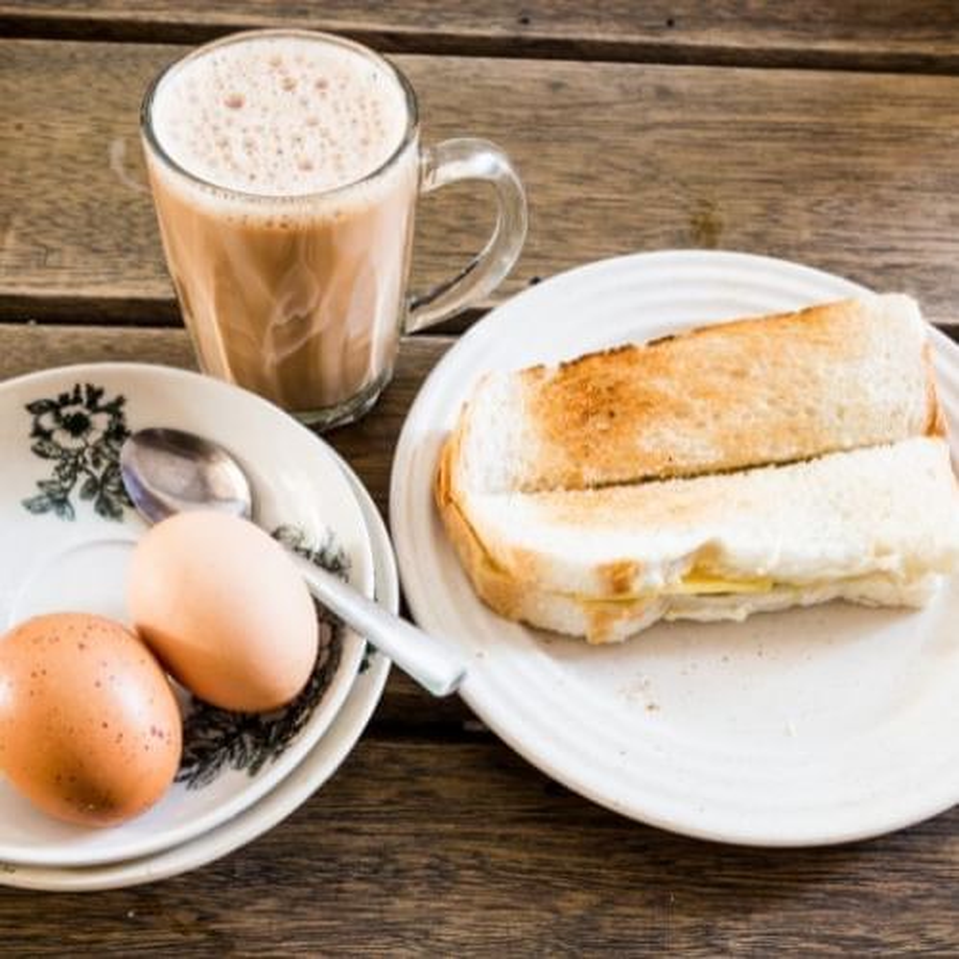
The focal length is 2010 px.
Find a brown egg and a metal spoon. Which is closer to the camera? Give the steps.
Brown egg: pixel (225, 610), depth ≈ 44.6 cm
Metal spoon: pixel (225, 488), depth ≈ 50.5 cm
Comparison: 44.6 < 50.5
Closer to the camera: brown egg
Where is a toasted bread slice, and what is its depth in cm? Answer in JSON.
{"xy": [704, 401], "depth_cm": 53.0}
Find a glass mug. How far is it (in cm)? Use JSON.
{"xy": [309, 242], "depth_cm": 49.7}
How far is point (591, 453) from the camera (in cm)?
51.9
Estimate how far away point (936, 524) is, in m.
0.501
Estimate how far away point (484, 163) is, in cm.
53.1
